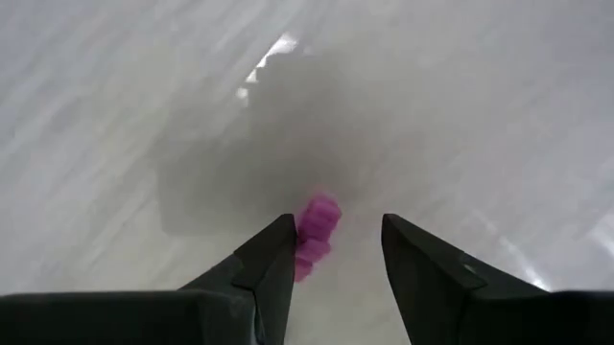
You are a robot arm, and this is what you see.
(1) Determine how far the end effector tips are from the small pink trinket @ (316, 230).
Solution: Approximately 0.3 inches.
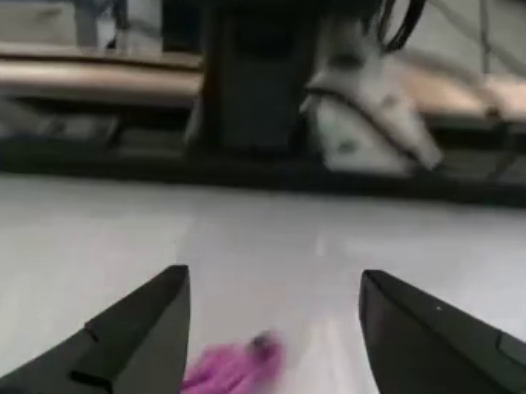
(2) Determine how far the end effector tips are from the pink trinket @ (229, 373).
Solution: Approximately 2.4 inches.
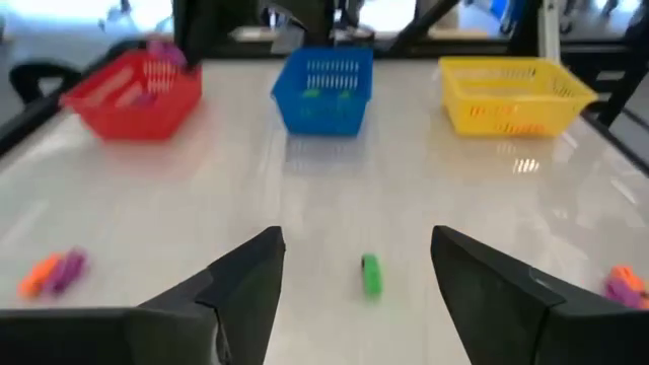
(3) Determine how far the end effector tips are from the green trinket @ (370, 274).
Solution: Approximately 6.1 inches.
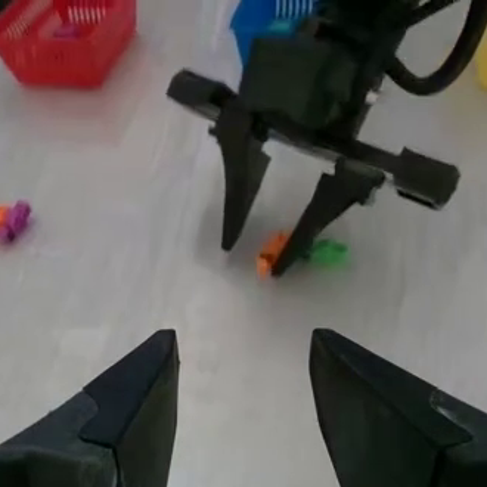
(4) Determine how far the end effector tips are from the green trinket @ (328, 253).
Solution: Approximately 9.1 inches.
